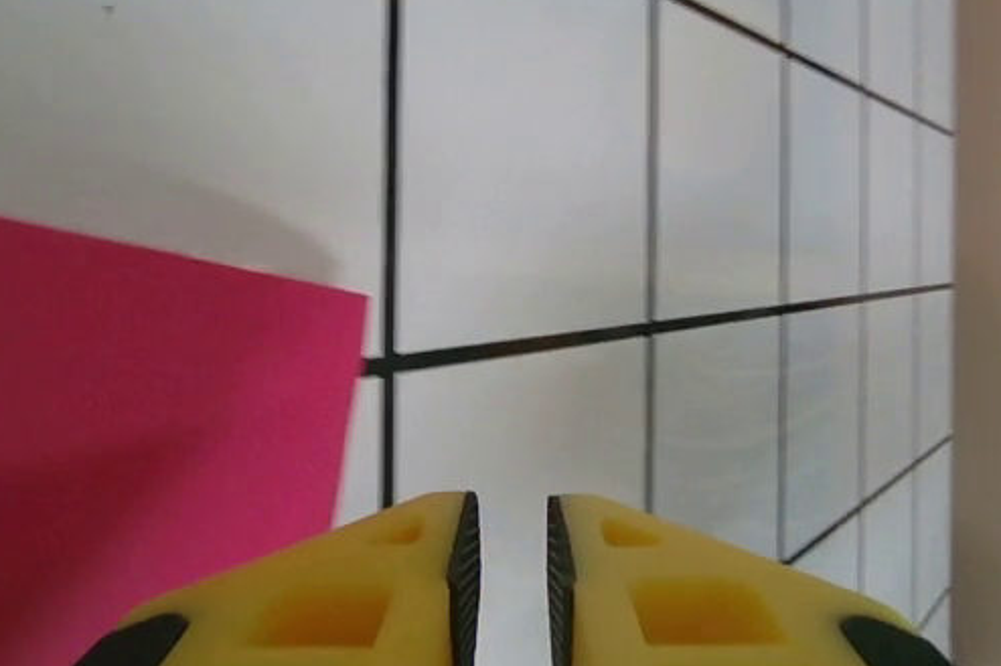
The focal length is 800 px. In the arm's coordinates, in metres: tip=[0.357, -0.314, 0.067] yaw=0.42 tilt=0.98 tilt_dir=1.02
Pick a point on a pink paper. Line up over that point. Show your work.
Pink paper: pixel (104, 424)
Spot straight below the gripper: (238, 451)
Error right in the image ≈ -0.021 m
Error up in the image ≈ 0.008 m
Image right, in the arm's axes = (cos(yaw), sin(yaw)) = (cos(0.42), sin(0.42)) = (0.913, 0.408)
Image up, in the arm's axes = (-sin(yaw), cos(yaw)) = (-0.408, 0.913)
Move = error right × image right + error up × image up = -0.021 × (0.913, 0.408) + 0.008 × (-0.408, 0.913) = (-0.022, -0.001) m
New position = tip + move = (0.357, -0.314) + (-0.022, -0.001) = (0.335, -0.315) m
Length of the move = √((-0.022)² + (-0.001)²) = 0.022 m
Already lined up (within 0.02 m)? 0.022 ≥ 0.02, so no
